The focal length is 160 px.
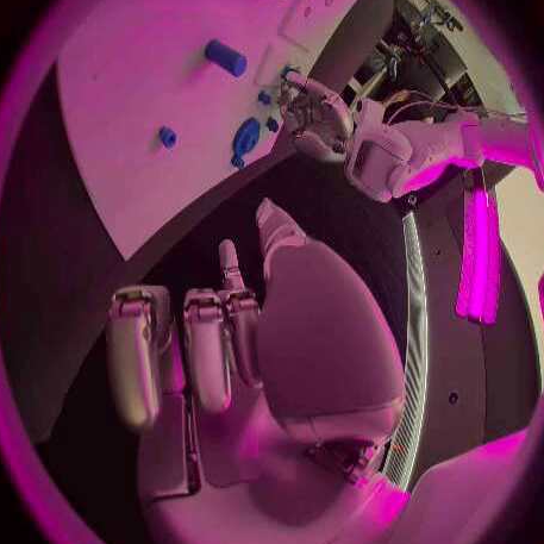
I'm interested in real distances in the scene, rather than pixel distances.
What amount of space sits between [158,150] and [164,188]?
0.055 m

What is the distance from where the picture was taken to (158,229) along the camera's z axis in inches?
8.19

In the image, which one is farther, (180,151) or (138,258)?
(138,258)

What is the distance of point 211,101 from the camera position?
132 millimetres

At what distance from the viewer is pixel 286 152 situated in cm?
52.6

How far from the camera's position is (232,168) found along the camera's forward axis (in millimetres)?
294

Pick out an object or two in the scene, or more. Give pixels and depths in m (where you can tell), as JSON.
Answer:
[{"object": "thick cylinder", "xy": [224, 58]}, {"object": "knob", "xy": [245, 136], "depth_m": 0.230}]

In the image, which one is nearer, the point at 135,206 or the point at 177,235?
the point at 135,206

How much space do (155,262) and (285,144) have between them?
45.8cm

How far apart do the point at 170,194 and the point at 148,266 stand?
13.4 centimetres

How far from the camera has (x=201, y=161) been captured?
19.8 centimetres

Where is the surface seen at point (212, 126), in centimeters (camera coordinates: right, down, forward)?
(-7.6, -14.9, 16.6)

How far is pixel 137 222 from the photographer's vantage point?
0.155 metres

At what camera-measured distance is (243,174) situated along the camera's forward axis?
373mm

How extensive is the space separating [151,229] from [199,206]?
0.401ft

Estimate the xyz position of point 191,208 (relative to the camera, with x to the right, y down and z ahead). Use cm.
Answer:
(-15.5, -9.7, 27.6)

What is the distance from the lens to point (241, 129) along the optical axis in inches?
8.55

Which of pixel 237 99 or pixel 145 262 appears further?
pixel 145 262
